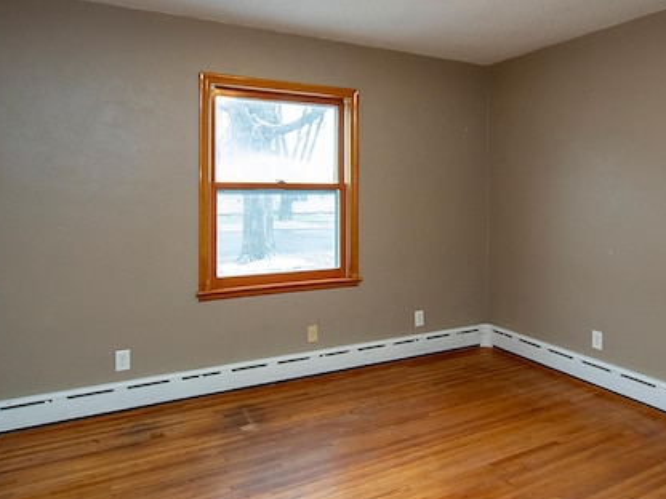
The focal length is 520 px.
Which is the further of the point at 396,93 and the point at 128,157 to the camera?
the point at 396,93

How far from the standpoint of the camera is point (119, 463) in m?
2.83

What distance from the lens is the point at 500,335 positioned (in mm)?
4486

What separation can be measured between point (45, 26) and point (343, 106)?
6.32 ft

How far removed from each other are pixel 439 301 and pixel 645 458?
2.07m

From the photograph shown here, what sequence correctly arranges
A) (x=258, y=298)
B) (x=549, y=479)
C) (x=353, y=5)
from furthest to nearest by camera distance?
(x=258, y=298), (x=353, y=5), (x=549, y=479)

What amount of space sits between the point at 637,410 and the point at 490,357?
1.30 metres

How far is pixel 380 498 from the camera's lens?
238 centimetres

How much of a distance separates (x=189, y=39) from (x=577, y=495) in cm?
341

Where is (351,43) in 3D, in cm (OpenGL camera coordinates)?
(15, 157, -391)

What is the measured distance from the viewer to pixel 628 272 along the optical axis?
10.9 feet

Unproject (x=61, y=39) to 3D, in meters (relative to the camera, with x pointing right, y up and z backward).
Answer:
(-1.57, 1.23, -3.18)

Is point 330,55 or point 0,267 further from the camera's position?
point 330,55

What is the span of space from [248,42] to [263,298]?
5.86 feet

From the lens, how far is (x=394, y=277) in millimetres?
4235

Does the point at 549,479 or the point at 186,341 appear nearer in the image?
the point at 549,479

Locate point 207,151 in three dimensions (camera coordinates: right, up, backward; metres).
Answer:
(-0.82, 0.66, -3.56)

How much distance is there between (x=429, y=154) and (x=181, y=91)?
1969 mm

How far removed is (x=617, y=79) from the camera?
10.8 ft

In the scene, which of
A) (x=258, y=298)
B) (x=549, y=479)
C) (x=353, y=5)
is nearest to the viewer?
(x=549, y=479)

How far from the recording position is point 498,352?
443 centimetres

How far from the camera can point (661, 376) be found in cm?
313

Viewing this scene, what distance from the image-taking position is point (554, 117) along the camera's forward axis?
3.81m
